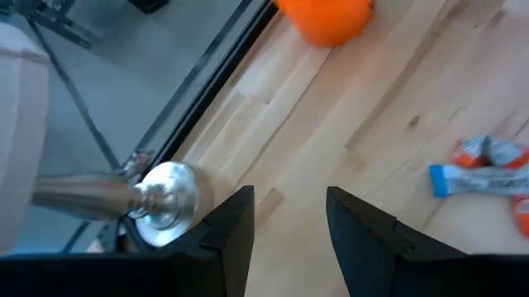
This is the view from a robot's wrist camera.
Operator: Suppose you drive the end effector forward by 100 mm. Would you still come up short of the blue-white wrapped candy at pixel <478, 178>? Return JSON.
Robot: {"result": true}
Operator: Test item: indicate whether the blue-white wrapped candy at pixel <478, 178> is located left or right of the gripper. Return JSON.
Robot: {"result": "right"}
